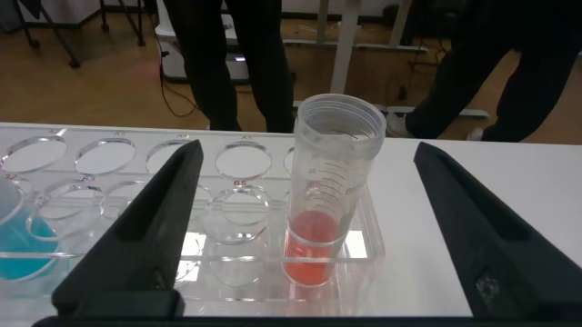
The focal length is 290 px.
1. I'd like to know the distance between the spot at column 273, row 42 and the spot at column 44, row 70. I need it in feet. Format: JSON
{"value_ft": 5.7}
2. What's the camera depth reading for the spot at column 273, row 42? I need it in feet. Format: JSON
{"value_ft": 3.2}
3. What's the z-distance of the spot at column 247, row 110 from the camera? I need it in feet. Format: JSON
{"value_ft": 5.2}
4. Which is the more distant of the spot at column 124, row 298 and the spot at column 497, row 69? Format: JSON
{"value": "spot at column 497, row 69"}
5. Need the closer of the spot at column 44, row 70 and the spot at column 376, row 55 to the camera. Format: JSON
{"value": "spot at column 44, row 70"}
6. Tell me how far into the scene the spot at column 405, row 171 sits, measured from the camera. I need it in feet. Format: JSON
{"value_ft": 0.8}
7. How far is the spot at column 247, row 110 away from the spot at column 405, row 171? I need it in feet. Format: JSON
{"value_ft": 4.6}
